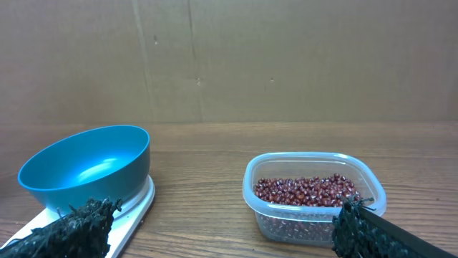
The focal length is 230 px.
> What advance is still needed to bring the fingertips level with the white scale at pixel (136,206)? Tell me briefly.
It's 18.5 cm.
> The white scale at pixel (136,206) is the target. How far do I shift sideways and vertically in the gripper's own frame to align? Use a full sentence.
It's 13.3 cm to the left and 17.3 cm down in the gripper's frame.
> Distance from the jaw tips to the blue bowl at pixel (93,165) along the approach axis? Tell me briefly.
26.1 cm from the fingertips.
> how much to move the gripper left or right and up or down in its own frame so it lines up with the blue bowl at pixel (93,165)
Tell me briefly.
Go 23.2 cm to the left and 15.4 cm down.
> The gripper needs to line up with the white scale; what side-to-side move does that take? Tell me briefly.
13.3 cm to the left, more or less.
